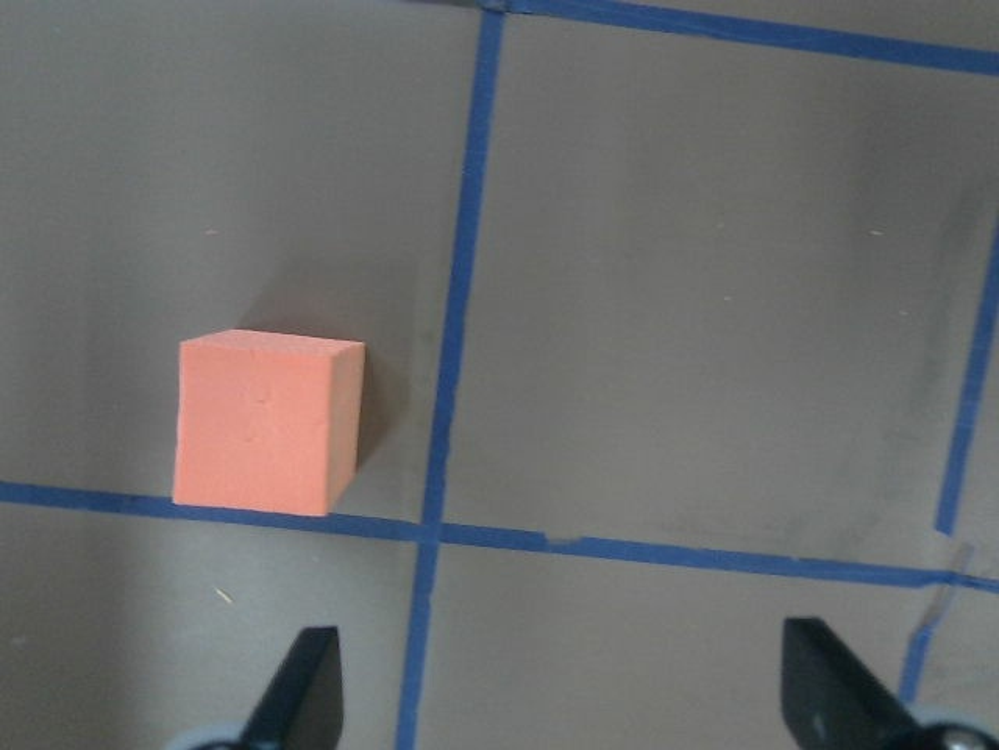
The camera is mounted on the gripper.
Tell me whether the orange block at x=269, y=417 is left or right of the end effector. left
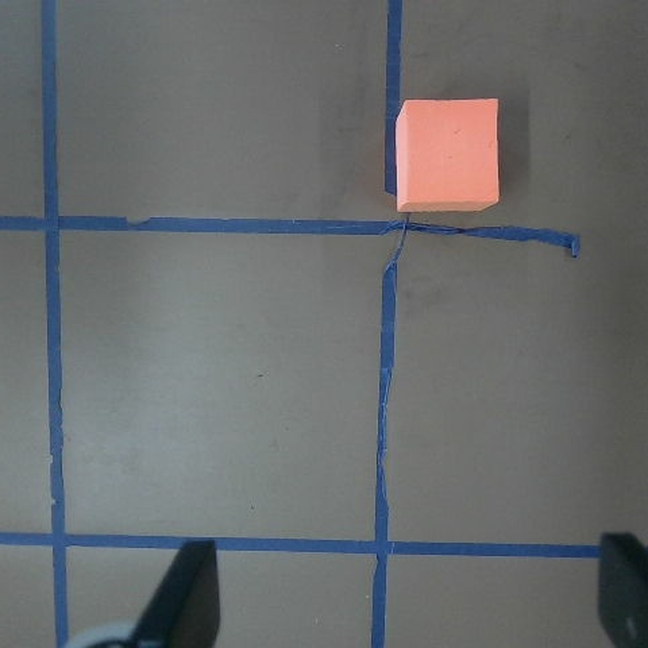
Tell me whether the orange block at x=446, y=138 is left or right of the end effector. right
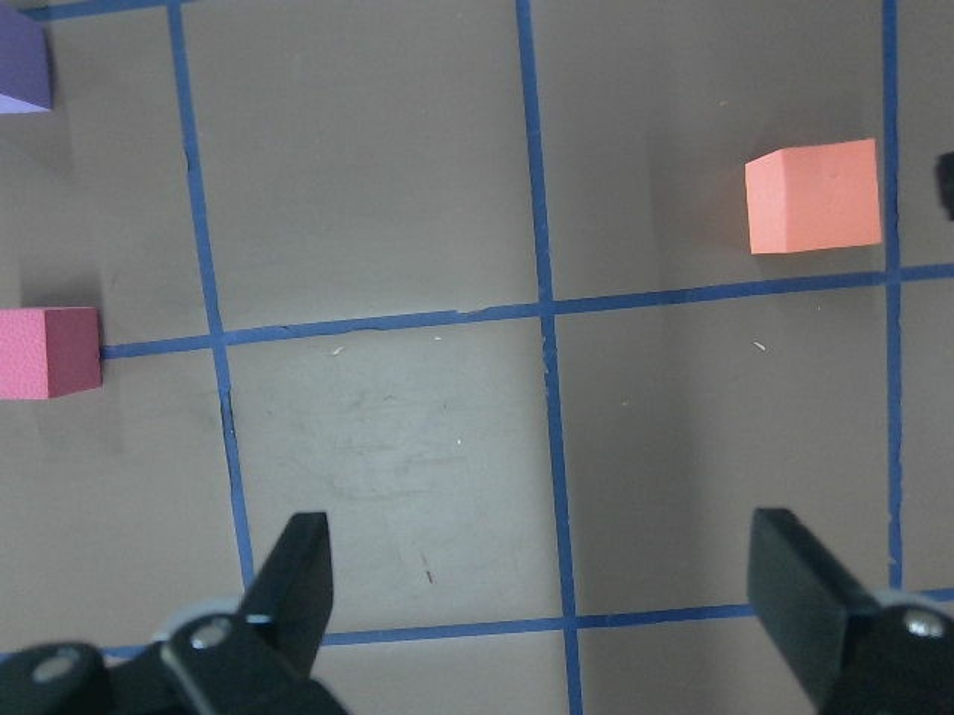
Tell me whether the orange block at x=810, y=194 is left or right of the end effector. right
